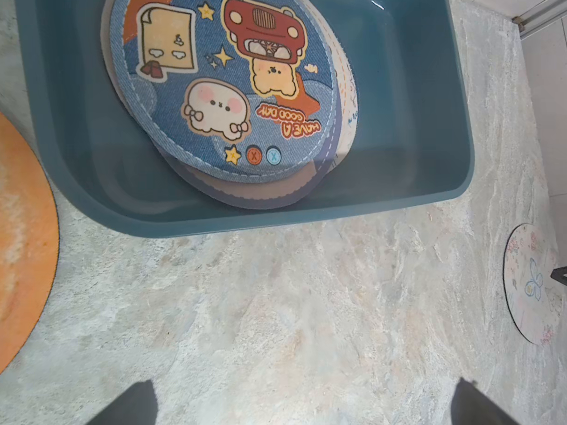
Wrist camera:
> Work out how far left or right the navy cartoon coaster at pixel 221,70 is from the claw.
Around 66 millimetres left.
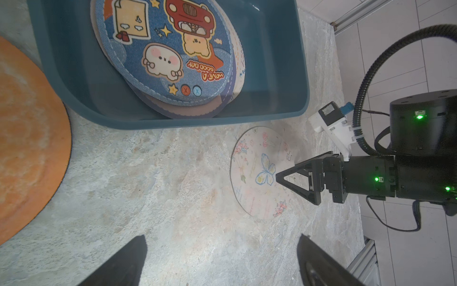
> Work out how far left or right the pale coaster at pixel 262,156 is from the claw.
Around 76 millimetres right.
